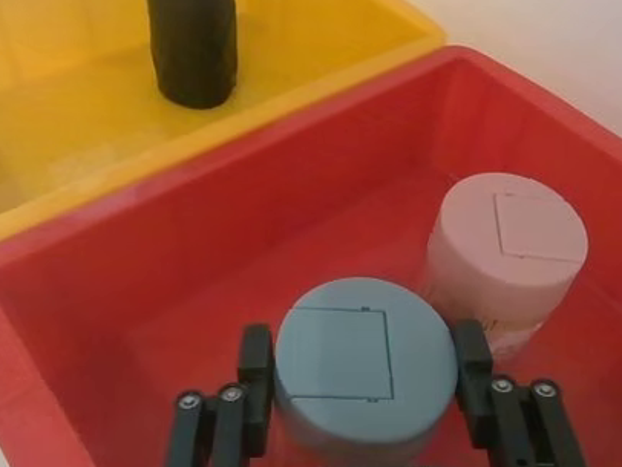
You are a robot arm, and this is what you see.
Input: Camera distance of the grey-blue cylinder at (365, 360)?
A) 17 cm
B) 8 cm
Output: A
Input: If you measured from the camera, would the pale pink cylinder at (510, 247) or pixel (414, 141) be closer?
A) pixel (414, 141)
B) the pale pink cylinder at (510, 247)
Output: B
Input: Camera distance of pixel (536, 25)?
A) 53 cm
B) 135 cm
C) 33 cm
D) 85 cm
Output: C
